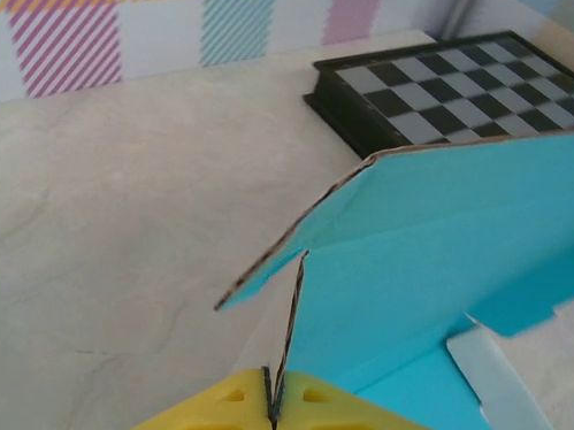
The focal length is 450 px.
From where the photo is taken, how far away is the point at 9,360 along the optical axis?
0.250 m

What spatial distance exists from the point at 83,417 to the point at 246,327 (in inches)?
4.32

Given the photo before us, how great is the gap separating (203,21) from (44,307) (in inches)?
12.53

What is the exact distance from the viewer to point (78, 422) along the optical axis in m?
0.237

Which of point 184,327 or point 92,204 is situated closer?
point 184,327

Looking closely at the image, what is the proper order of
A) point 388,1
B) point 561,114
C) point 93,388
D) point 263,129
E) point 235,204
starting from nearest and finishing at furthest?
point 93,388 → point 235,204 → point 263,129 → point 561,114 → point 388,1

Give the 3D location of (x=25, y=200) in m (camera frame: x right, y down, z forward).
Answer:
(-0.193, -0.011, 0.326)

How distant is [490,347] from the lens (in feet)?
0.938

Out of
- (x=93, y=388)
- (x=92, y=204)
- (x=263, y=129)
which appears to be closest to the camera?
(x=93, y=388)

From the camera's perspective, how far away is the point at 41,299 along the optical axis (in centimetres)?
27.9

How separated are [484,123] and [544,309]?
11.32 inches

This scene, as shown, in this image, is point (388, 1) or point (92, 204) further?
point (388, 1)

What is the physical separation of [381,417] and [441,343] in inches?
9.79

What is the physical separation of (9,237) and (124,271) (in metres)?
0.083

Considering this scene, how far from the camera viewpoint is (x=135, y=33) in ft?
1.381

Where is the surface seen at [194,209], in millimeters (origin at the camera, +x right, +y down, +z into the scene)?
(-73, -4, 357)

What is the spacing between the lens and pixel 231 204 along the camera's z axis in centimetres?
36.9

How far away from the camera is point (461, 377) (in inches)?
11.53

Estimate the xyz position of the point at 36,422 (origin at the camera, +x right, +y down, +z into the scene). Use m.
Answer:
(-0.135, 0.111, 0.232)

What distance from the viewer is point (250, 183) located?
390 mm

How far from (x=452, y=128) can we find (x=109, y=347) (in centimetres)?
36.0

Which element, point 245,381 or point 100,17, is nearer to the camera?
point 245,381

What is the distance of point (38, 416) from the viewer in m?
0.234
